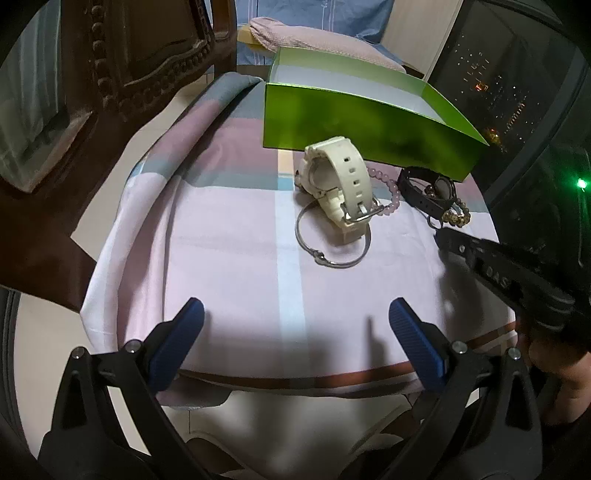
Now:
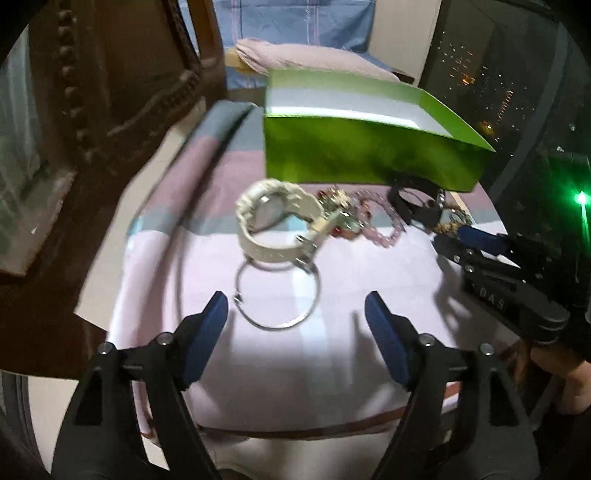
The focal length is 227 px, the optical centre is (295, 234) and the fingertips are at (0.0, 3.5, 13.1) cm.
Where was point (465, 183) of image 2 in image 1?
[458, 172]
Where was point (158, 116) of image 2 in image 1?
[169, 77]
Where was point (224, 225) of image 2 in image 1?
[219, 179]
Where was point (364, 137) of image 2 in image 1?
[362, 114]
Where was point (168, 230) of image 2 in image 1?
[167, 175]
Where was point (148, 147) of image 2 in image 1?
[158, 103]
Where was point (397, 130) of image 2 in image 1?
[394, 110]
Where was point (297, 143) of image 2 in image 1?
[297, 112]
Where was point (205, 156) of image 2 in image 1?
[209, 116]
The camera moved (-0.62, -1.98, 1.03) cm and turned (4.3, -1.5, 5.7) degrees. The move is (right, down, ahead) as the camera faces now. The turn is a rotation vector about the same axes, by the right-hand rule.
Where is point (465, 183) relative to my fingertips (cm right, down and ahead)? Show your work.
In image 1: (458, 172)
Lens distortion: too large to triangulate
Depth ≈ 22.6 cm
Right of the camera ≈ 22.0 cm
Down from the camera ≈ -6.5 cm
Offset = (right, down, depth) − fingertips = (22.0, -6.5, 22.6) − (0.0, 3.5, 13.1) = (22.0, -10.0, 9.5) cm
Is that point where the fingertips would close? no
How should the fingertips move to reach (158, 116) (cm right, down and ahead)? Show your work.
In image 1: (169, 77)
Lens distortion: too large to triangulate
Depth ≈ 13.9 cm
Right of the camera ≈ -11.0 cm
Down from the camera ≈ -9.5 cm
Offset = (right, down, depth) − fingertips = (-11.0, -9.5, 13.9) − (0.0, 3.5, 13.1) = (-11.0, -13.0, 0.8) cm
Is that point where the fingertips would close? no
